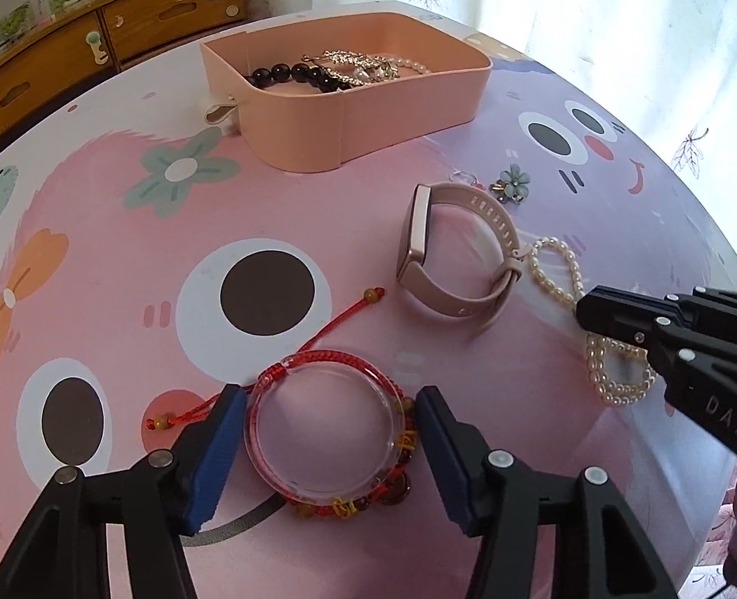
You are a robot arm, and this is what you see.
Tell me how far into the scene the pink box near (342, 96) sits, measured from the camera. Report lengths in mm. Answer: 144
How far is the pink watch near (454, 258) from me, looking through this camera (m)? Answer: 0.164
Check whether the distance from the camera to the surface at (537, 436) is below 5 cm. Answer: no
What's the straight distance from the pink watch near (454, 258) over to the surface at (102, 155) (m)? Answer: 0.250
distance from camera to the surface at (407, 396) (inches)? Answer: 5.2
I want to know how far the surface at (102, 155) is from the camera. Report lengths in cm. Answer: 18.0
